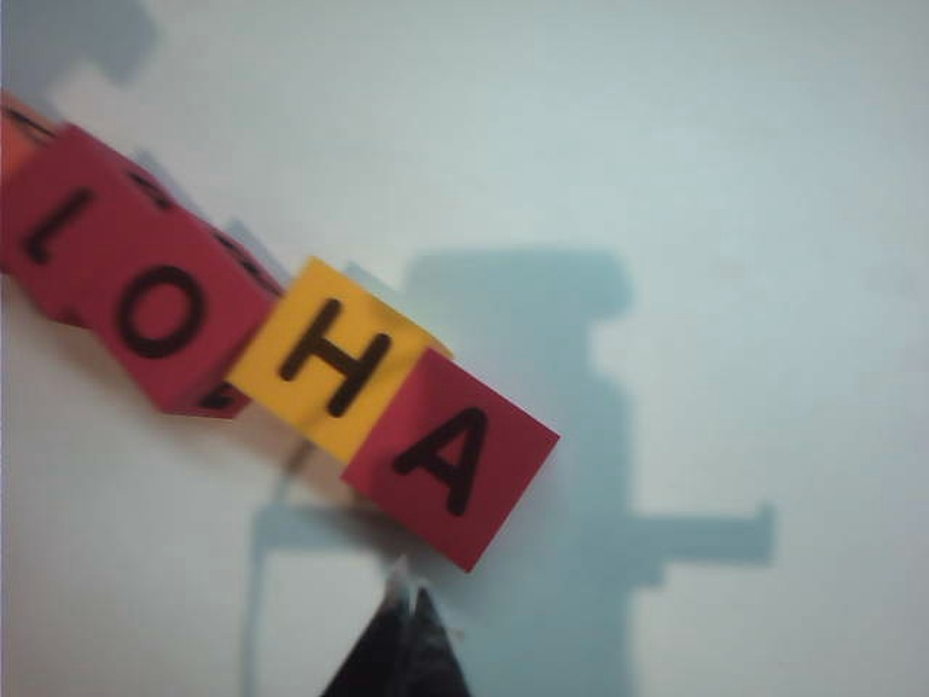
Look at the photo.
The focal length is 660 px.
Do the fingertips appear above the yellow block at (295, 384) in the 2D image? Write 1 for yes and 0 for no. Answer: 0
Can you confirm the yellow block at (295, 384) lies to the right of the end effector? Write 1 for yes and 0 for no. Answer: 0
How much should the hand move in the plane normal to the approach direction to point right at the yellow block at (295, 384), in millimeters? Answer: 51 millimeters to the left and 41 millimeters down
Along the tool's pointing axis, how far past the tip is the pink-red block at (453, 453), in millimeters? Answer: 96 millimeters
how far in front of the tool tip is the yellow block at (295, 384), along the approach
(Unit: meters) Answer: 0.113 meters
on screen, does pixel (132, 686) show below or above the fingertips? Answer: below
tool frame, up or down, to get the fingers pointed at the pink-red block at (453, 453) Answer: down
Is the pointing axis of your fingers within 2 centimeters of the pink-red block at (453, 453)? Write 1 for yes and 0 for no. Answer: 0
